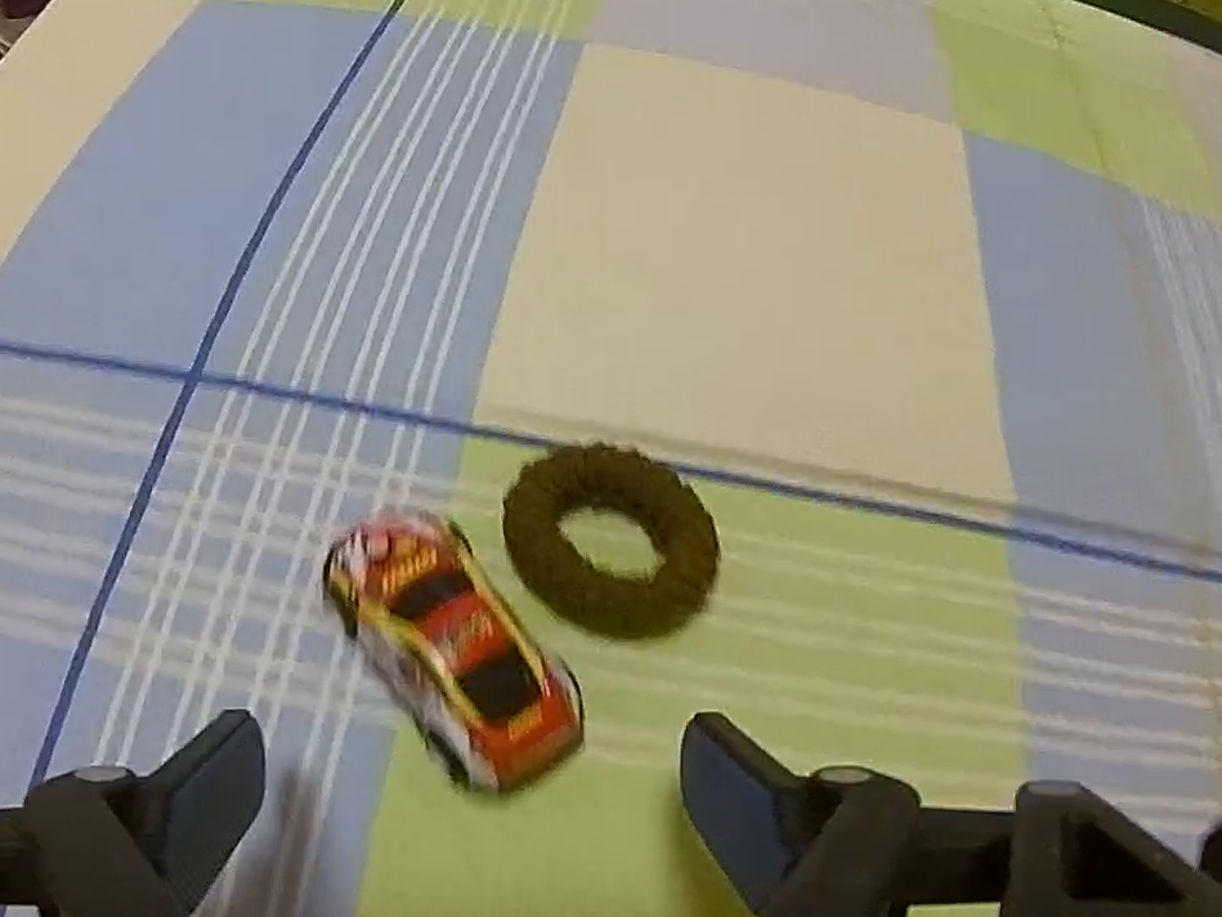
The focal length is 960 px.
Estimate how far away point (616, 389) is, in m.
0.242
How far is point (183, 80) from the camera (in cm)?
29.8
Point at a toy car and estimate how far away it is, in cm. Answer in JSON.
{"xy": [492, 702], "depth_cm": 18.1}
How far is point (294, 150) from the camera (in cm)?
28.1
